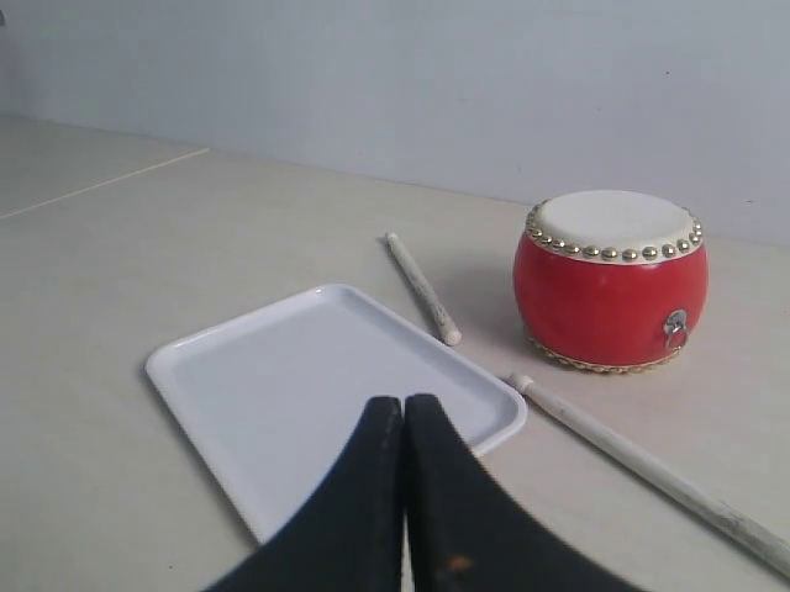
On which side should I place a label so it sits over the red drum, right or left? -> right
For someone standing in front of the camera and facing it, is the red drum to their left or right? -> left
